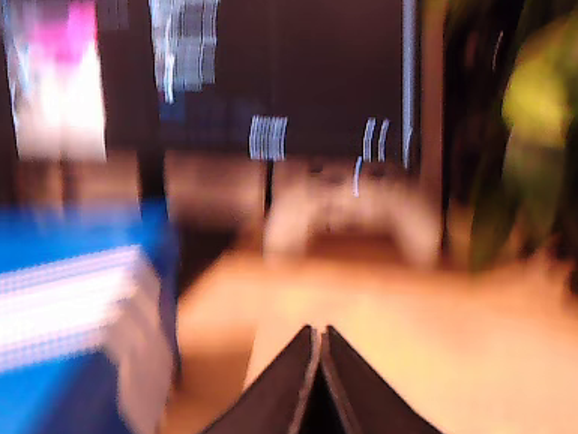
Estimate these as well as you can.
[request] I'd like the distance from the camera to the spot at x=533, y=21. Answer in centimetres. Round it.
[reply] 49 centimetres.
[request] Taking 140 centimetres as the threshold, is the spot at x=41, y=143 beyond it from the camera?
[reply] No.
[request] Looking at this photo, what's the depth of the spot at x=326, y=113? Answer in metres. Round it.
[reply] 0.48 metres.
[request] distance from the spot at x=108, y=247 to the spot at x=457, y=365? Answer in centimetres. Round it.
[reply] 23 centimetres.
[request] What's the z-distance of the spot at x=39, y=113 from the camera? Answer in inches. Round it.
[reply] 22 inches.
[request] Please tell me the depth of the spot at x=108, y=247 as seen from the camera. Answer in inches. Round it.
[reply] 15 inches.
